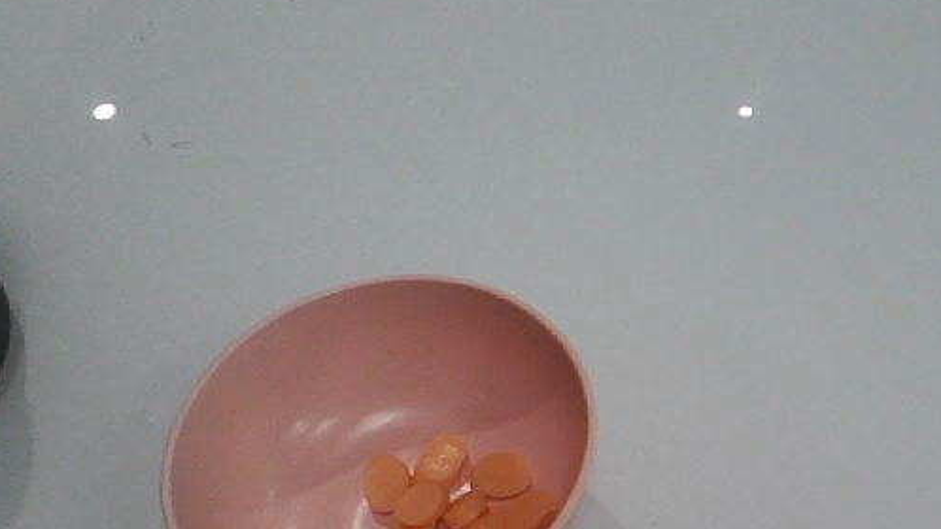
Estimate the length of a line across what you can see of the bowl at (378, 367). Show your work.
True size ~ 13.5 cm
Opposite edges: (168, 527), (591, 386)
Apparent size = sqrt((591 - 168)**2 + (527 - 386)**2) = 446 px
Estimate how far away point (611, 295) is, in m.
0.40
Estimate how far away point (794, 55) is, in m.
0.50
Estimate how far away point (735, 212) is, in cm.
42.8
